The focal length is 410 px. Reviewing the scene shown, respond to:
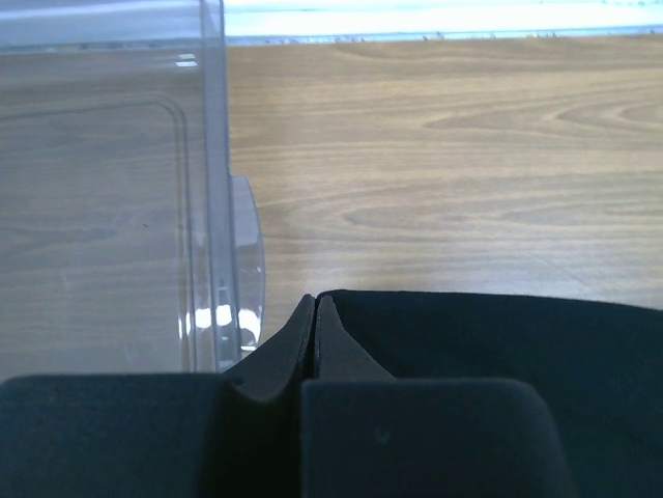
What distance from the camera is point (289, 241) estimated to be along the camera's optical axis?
0.297 m

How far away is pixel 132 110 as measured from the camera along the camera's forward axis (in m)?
0.314

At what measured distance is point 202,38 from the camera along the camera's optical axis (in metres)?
0.321

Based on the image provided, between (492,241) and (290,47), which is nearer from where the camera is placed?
(492,241)

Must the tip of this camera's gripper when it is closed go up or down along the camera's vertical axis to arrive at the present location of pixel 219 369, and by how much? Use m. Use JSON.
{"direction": "down", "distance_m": 0.065}

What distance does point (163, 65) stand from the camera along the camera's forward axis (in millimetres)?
318

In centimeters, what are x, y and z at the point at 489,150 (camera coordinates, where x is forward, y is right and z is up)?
(29.9, 11.5, 7.7)

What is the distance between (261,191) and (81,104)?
16.3 centimetres

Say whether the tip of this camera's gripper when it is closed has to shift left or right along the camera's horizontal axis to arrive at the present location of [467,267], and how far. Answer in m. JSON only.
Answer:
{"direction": "right", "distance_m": 0.101}

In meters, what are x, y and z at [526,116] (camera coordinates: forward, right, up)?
(0.301, 0.144, 0.103)

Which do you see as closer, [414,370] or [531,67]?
[414,370]

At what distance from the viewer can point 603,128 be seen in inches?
11.69

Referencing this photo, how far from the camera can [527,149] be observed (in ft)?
0.976

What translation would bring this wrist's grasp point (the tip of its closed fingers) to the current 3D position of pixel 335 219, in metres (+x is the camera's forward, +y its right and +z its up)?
(0.148, 0.006, 0.042)

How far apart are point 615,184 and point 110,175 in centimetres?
37.7

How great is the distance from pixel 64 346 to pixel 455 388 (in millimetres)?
338

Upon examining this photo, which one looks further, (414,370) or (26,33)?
(26,33)

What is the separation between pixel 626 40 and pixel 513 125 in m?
0.110

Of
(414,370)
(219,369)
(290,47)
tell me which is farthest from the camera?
(290,47)

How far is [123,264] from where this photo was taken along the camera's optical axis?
0.300 meters

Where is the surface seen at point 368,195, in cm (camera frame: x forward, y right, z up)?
(29.9, 2.5, 4.4)

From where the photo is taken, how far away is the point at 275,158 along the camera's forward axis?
0.306 meters

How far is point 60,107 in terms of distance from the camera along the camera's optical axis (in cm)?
31.7

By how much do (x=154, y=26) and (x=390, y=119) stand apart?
209 mm

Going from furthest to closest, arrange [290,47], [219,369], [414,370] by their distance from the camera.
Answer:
[290,47]
[219,369]
[414,370]

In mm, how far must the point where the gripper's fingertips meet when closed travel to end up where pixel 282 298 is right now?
147

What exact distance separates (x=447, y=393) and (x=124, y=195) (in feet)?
1.069
